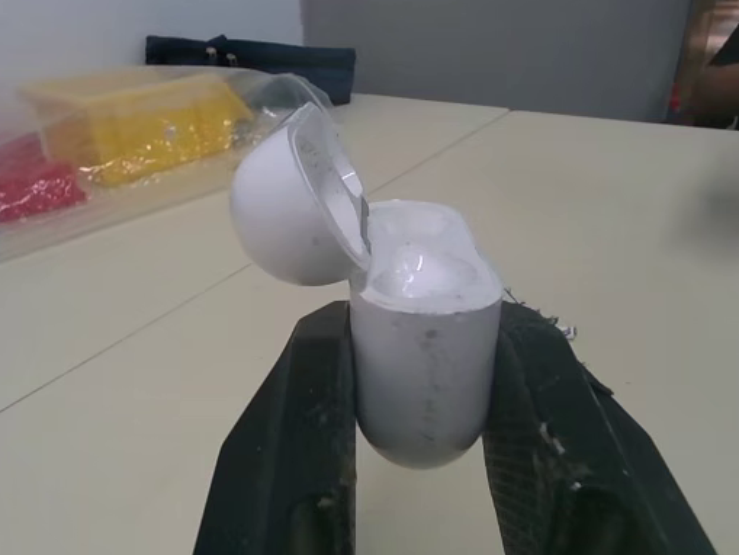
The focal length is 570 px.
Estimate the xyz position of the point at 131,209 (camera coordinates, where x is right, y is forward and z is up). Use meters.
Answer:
(-0.187, 0.440, 0.053)

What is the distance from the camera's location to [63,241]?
1.325 feet

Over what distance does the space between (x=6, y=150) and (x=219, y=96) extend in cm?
18.3

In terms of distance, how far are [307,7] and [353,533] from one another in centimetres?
96.6

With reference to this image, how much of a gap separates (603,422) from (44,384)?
0.877 ft

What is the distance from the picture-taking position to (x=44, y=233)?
40.1 cm

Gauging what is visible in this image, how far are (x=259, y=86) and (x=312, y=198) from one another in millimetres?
538

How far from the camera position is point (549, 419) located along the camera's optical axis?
2.49 inches

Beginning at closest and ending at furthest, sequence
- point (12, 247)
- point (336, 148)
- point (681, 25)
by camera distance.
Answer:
1. point (336, 148)
2. point (12, 247)
3. point (681, 25)

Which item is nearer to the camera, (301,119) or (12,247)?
(301,119)

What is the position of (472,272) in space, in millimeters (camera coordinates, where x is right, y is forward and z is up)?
(14, 76, 1)

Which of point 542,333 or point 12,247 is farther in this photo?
point 12,247

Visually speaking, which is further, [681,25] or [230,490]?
[681,25]

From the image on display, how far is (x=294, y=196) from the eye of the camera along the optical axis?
0.072 metres

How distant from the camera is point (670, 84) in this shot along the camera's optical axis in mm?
842

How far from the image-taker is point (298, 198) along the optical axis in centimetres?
7.3

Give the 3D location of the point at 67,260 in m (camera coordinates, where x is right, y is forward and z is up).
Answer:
(-0.203, 0.376, 0.011)

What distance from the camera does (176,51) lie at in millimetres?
666

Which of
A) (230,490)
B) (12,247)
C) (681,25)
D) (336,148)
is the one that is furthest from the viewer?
(681,25)

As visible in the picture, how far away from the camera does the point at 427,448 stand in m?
0.078

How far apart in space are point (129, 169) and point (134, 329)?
0.213 meters

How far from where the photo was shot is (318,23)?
910 mm

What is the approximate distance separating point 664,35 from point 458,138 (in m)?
0.460
